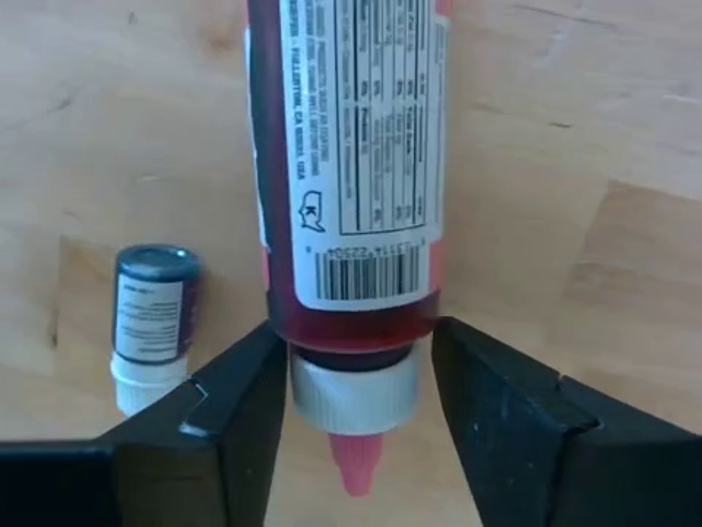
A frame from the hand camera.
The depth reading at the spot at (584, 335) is 0.116 metres.
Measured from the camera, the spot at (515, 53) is 0.098 metres away.
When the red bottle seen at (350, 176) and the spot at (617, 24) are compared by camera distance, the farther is the spot at (617, 24).
